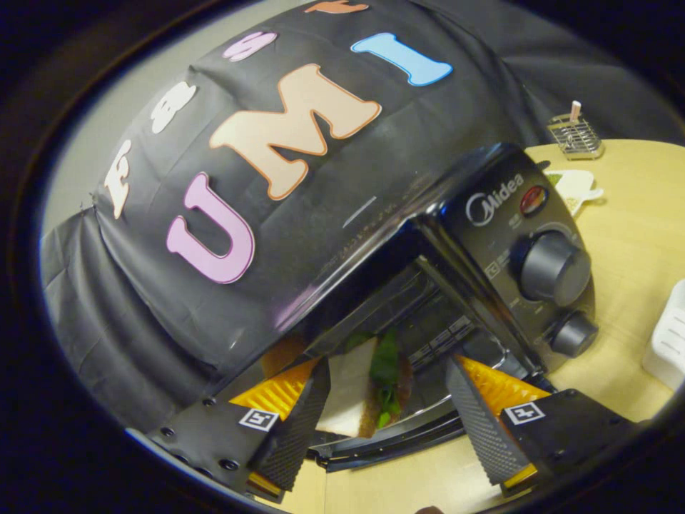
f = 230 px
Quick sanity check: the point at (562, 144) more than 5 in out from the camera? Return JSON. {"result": true}
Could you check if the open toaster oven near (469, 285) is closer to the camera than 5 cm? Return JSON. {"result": false}
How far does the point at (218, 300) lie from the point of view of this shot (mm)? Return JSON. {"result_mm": 640}
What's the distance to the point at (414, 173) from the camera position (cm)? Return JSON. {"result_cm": 51}
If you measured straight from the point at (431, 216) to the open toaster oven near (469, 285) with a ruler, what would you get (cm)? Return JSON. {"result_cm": 4}
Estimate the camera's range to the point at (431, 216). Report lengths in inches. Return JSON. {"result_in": 3}
